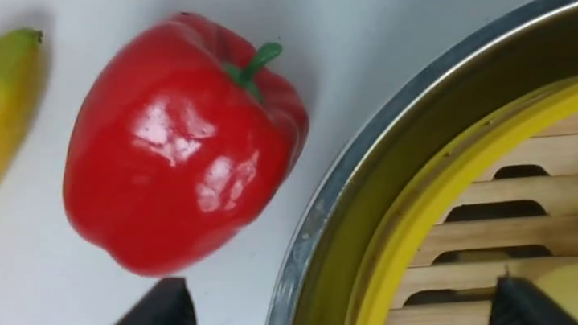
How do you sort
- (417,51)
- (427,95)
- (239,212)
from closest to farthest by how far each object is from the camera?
(427,95) < (239,212) < (417,51)

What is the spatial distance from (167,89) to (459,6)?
0.433 ft

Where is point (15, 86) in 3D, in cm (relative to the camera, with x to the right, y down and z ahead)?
(-10.4, -2.9, 28.3)

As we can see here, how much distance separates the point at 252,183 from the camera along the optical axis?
239 mm

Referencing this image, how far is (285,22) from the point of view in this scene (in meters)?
0.296

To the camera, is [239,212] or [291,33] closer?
[239,212]

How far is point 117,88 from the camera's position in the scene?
0.748 feet

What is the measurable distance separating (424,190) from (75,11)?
0.557 ft

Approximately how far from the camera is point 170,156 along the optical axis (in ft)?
0.759

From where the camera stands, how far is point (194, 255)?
0.848 feet

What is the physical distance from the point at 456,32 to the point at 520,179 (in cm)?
7.3

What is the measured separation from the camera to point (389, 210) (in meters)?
0.227

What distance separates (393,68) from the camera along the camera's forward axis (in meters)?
0.293

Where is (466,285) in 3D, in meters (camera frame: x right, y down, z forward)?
(0.062, 0.043, 0.252)

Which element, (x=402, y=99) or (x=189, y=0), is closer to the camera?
(x=402, y=99)

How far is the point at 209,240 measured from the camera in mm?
254

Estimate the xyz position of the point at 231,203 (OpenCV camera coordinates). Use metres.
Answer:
(-0.019, 0.014, 0.241)

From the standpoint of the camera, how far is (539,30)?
213 millimetres

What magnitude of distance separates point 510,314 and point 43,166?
24.5cm

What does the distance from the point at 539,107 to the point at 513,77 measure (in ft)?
0.054

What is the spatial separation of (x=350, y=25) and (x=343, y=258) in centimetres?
10.8

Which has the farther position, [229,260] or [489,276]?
[229,260]

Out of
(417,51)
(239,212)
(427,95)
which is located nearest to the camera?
(427,95)
